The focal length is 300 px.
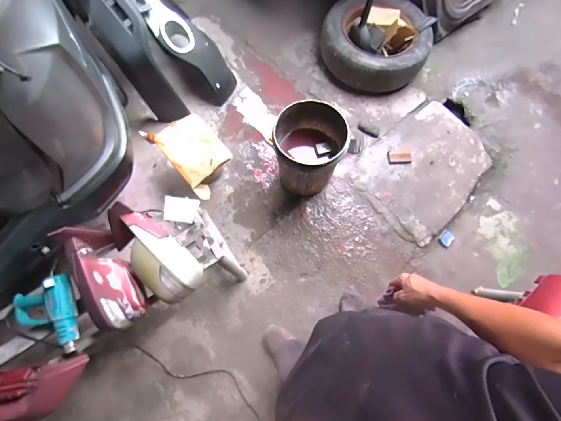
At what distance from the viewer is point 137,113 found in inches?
63.93

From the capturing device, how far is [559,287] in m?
0.710

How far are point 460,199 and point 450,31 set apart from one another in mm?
1044

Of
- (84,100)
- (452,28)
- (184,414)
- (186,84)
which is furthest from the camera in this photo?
(452,28)

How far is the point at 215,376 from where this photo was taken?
127.1 centimetres

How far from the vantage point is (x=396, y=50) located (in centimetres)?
160.6

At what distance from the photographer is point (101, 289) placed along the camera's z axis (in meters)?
0.919

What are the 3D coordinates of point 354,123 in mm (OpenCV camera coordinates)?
(382, -450, 1562)

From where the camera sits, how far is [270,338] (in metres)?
1.288

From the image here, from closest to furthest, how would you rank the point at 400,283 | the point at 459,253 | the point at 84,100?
the point at 400,283 → the point at 84,100 → the point at 459,253

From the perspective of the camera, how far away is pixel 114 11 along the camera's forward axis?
1.252m

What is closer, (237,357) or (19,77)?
(19,77)

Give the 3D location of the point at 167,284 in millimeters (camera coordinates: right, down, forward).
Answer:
(-349, 228, 933)

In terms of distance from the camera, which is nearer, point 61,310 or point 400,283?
point 400,283

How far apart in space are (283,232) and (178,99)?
2.804 ft

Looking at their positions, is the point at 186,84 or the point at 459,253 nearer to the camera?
the point at 459,253

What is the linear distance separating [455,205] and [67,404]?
1.856 meters

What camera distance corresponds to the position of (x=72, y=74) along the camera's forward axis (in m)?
0.805

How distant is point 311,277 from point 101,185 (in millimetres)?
913

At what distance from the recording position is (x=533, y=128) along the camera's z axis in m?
1.622

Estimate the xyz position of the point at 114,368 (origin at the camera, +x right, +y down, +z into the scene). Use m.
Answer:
(-0.681, 0.650, 1.237)

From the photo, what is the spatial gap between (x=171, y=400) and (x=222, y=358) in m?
0.250

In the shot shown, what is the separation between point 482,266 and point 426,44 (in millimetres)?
1119
